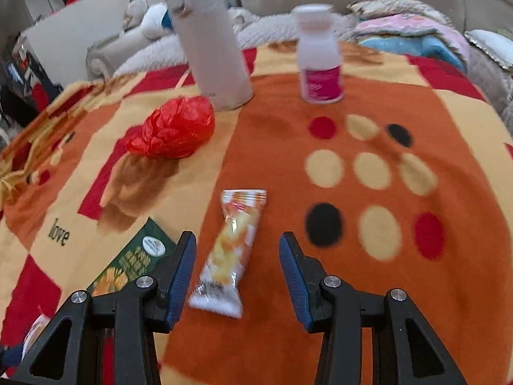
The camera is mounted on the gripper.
length estimate for the red plastic bag at <183, 123>:
0.08 m.
the tall white flask at <195, 3> depth estimate:
0.17 m.
the dark green packet at <150, 244> or the red plastic bag at <183, 123> in front:
The dark green packet.
